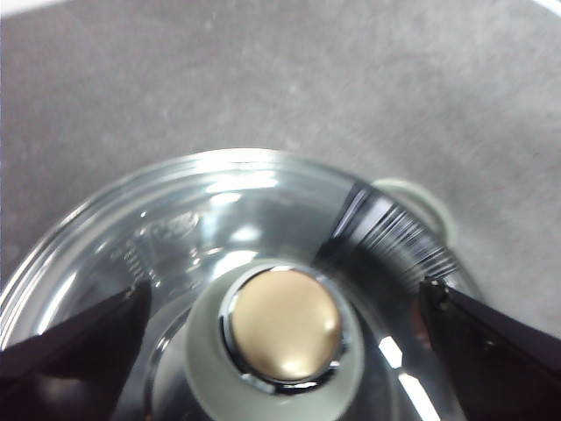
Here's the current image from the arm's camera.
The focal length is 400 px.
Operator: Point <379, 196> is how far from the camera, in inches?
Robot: ~10.3 inches.
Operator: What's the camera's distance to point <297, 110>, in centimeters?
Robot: ~48.4 centimeters.
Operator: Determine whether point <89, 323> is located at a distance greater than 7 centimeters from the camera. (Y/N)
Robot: Y.
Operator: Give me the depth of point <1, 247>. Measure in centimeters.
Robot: ~33.6 centimeters.
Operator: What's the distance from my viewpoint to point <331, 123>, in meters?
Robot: ~0.481 meters.
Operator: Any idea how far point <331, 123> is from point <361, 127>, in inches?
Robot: ~1.5 inches.
